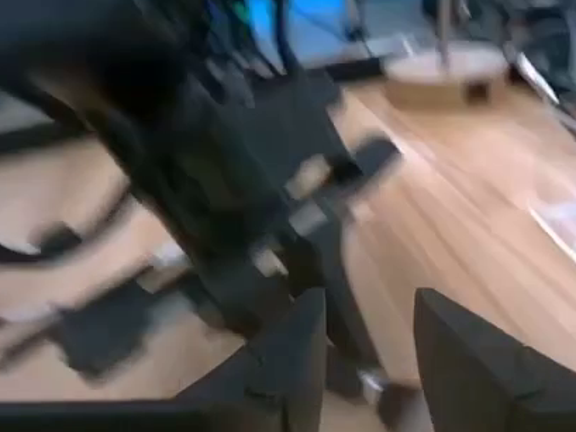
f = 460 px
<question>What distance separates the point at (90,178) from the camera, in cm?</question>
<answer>approx. 47.9 centimetres</answer>
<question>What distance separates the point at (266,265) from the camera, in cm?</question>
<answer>approx. 22.0 centimetres</answer>
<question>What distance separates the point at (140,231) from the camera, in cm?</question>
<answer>approx. 37.5 centimetres</answer>
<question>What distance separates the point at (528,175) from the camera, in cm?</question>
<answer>approx. 34.9 centimetres</answer>
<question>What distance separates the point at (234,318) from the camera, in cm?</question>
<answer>approx. 19.8 centimetres</answer>
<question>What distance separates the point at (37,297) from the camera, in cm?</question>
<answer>approx. 32.2 centimetres</answer>
